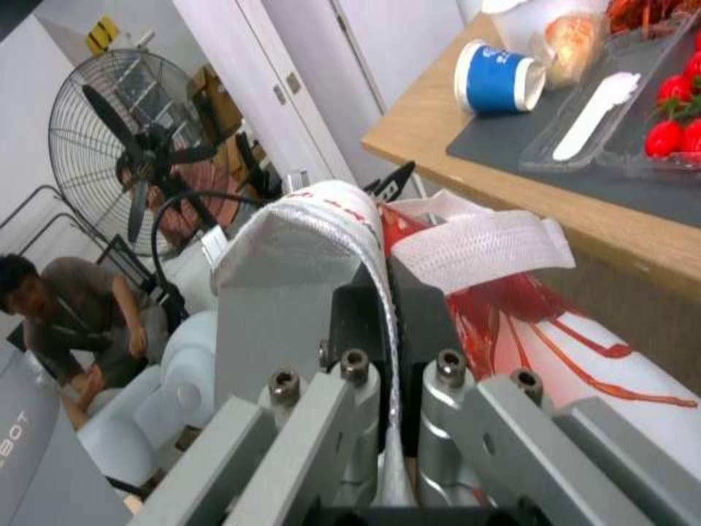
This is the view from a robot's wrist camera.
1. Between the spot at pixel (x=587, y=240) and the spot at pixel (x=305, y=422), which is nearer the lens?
spot at pixel (x=305, y=422)
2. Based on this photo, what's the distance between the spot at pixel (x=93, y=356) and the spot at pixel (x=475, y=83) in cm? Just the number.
216.9
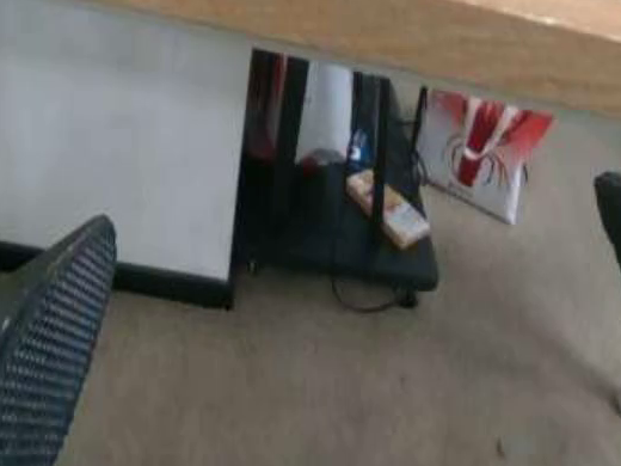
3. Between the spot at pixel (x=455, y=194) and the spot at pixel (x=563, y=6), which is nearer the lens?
spot at pixel (x=563, y=6)
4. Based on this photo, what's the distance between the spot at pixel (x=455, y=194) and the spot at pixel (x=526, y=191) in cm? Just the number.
24.3
